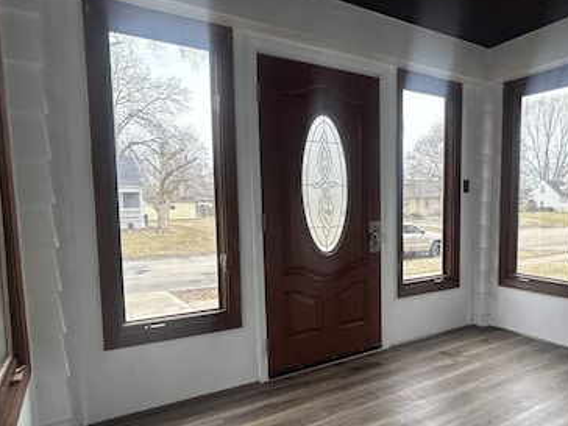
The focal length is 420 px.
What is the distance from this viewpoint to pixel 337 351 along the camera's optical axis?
3338mm

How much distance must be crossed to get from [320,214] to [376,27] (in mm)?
1569

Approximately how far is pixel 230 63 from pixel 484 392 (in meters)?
2.81

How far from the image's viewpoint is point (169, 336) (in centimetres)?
280

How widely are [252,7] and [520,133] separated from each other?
2.65 meters

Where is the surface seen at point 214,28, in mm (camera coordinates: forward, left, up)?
(2934, 407, 1187)

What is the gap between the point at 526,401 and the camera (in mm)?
2380

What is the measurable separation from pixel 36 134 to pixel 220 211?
3.43 ft

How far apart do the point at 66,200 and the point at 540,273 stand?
147 inches

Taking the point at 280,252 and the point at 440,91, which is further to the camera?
the point at 440,91

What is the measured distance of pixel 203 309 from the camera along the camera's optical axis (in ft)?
9.65

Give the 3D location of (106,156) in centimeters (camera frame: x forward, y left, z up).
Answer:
(268, 98, 31)

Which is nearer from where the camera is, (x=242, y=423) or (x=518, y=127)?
(x=242, y=423)

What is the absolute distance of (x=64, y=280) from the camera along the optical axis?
2.61 metres

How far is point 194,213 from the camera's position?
291 cm

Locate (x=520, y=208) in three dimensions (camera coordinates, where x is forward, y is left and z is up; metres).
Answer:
(3.72, -2.32, 0.05)

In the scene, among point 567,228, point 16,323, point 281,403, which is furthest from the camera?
point 567,228

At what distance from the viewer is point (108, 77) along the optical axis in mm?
2680

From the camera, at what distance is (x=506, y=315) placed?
3757mm

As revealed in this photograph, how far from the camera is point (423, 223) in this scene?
3.79 meters

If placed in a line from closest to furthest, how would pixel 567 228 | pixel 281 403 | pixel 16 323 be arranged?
pixel 16 323, pixel 281 403, pixel 567 228

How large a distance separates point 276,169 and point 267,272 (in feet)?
2.46

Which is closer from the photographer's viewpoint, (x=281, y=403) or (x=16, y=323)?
(x=16, y=323)
